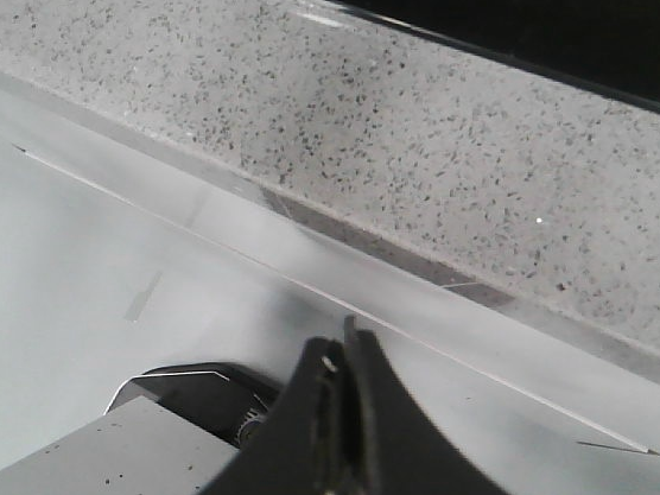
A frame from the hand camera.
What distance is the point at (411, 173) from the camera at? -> 22.7 centimeters
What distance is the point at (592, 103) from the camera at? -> 22.3 centimeters
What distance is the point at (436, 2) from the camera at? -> 24.1 centimeters
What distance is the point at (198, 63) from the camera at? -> 25.7 centimeters
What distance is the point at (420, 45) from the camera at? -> 24.2 centimeters
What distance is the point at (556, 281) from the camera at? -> 20.6 centimeters
